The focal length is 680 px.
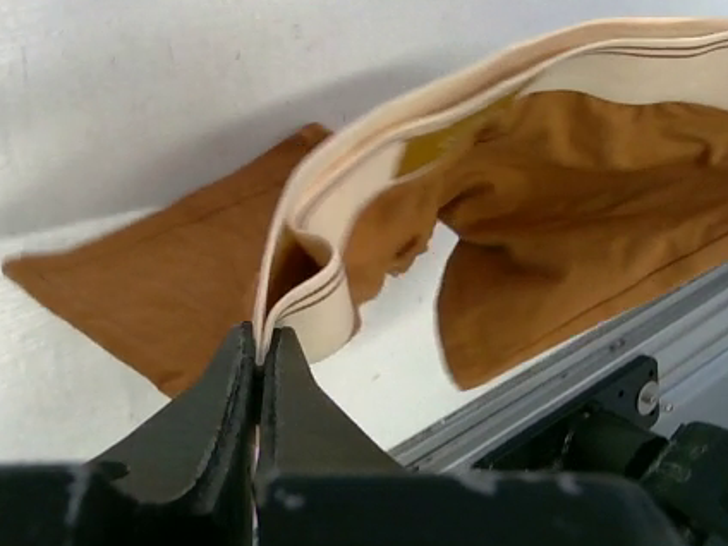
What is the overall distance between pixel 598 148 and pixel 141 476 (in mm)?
214

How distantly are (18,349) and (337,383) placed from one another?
0.188 m

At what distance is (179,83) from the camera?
0.323 metres

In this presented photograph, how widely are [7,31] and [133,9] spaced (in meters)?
0.058

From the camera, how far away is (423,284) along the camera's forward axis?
44.1 centimetres

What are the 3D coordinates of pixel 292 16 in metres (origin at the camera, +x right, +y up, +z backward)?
(-0.038, 0.135, -0.351)

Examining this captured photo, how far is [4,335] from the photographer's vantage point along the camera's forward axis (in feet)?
0.983

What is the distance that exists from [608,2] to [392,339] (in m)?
0.282

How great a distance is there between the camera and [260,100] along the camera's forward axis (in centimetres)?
35.0

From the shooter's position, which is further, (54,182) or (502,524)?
(54,182)

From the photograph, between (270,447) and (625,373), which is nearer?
(270,447)

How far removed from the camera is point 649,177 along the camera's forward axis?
254 mm

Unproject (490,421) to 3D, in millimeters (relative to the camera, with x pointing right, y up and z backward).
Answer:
(92, -109, -511)

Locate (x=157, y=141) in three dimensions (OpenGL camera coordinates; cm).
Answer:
(-10.2, 6.5, -32.3)

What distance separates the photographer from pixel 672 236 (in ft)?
0.834

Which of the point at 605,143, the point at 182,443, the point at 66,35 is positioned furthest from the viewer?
the point at 66,35

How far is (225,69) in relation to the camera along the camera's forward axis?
1.100 ft

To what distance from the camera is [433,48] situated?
40.8 cm

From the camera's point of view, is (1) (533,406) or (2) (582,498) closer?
(2) (582,498)

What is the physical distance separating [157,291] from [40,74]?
0.115 m

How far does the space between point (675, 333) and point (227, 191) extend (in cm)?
45.5

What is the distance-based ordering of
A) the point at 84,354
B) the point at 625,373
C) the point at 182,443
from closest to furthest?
the point at 182,443, the point at 84,354, the point at 625,373

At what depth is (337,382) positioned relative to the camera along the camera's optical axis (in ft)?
1.371
